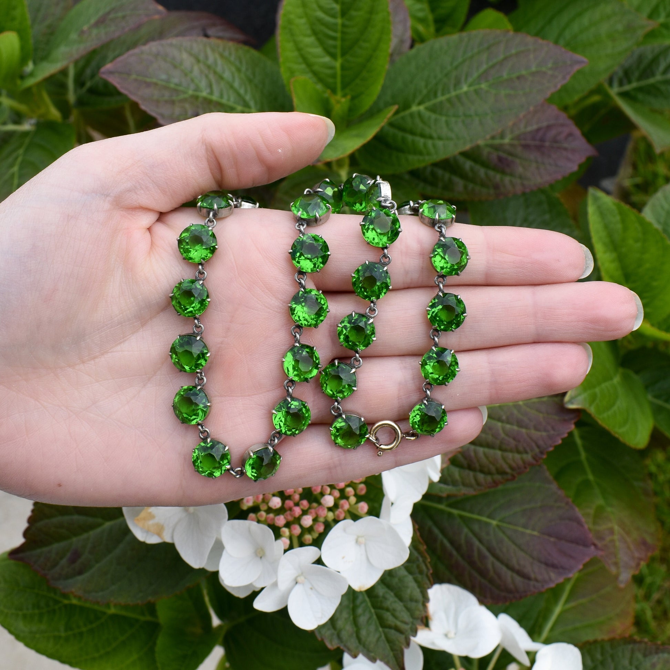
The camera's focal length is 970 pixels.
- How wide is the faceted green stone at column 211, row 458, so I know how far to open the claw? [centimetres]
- 1.1 cm
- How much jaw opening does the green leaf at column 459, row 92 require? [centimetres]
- 3.7 cm
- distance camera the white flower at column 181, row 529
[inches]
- 11.2 in
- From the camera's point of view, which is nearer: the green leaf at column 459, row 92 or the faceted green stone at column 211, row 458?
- The faceted green stone
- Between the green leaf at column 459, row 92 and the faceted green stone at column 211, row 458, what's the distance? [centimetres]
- 14.7 cm
